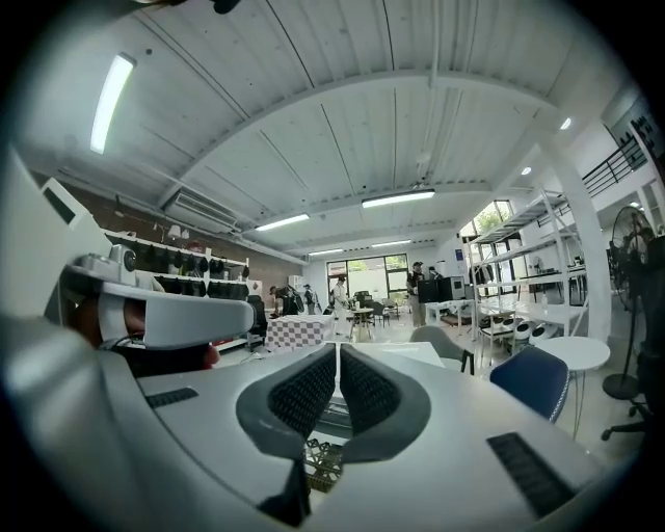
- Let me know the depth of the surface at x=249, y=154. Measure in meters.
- ~1.66 m
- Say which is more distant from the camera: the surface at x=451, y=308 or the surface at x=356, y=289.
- The surface at x=356, y=289
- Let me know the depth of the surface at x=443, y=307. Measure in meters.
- ~2.43 m
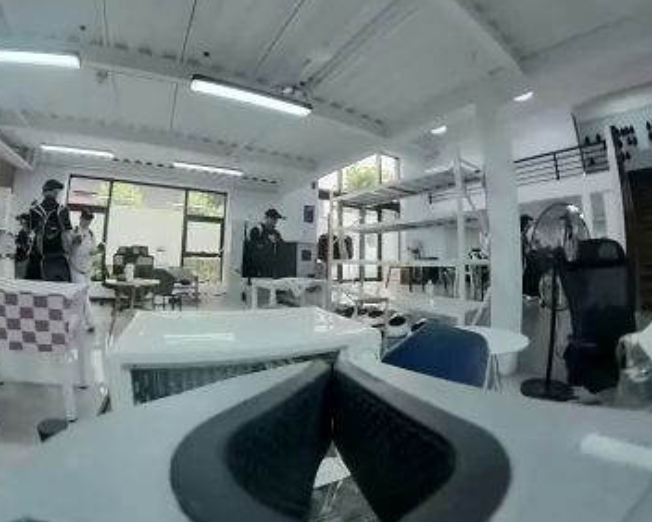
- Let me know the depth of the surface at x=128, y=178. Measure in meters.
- ~4.02 m
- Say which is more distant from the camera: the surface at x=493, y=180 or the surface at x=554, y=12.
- The surface at x=493, y=180
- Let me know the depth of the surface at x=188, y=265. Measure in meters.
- ~4.56 m
